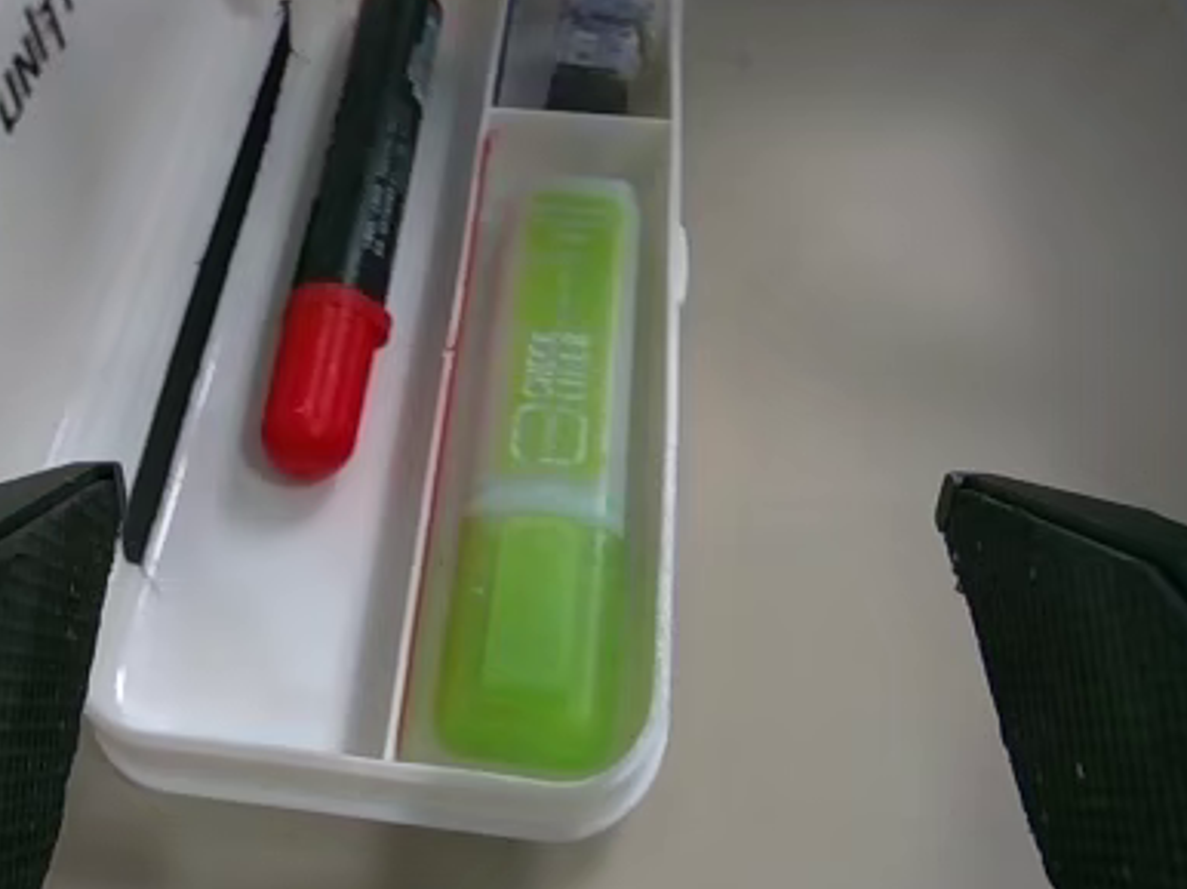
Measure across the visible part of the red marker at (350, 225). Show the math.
Actual span ≈ 1.5 cm
Edges: (311, 216), (394, 237)
Span in pixels = sqrt((394 - 311)^2 + (237 - 216)^2) = 86 px
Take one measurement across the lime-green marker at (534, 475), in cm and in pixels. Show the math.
Actual span ≈ 2.3 cm
Edges: (474, 474), (625, 477)
Span in pixels = sqrt((625 - 474)^2 + (477 - 474)^2) = 151 px
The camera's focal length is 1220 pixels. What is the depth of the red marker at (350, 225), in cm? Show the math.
Depth = focal length * actual span / span in pixels = 1220 * 1.5 / 86 = 21.3 cm
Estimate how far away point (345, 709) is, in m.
0.180
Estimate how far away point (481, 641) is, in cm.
16.8
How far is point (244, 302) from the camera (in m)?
0.218
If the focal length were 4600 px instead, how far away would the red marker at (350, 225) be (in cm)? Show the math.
Depth = focal length * actual span / span in pixels = 4600 * 1.5 / 86 = 80.2 cm
